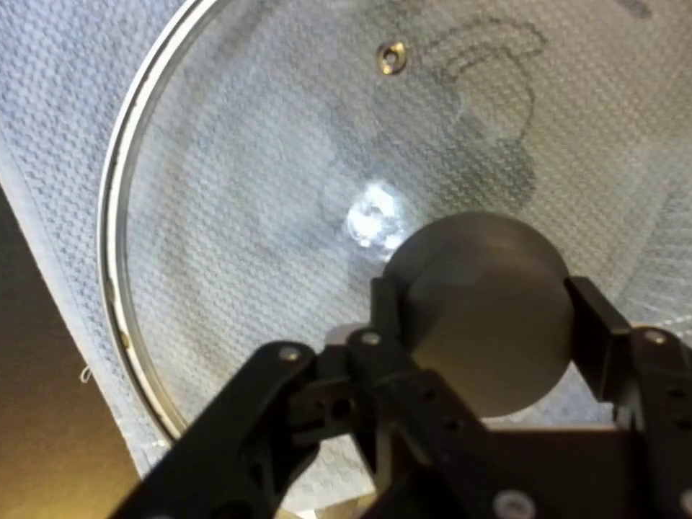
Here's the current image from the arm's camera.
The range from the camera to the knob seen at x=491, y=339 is 145 millimetres.
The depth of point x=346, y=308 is 260 millimetres.
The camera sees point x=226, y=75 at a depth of 223 millimetres.
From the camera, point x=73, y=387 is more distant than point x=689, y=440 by 202 millimetres.
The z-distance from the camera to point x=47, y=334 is 272 millimetres.
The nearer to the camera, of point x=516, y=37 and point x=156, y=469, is point x=156, y=469.
